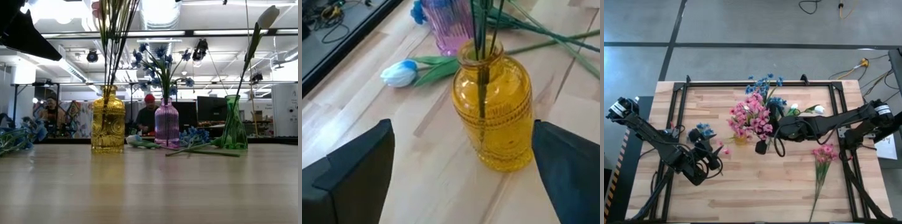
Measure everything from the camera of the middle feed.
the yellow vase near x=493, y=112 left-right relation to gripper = Right.
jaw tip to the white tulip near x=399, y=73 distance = 0.28 metres.
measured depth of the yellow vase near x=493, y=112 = 0.21 metres.
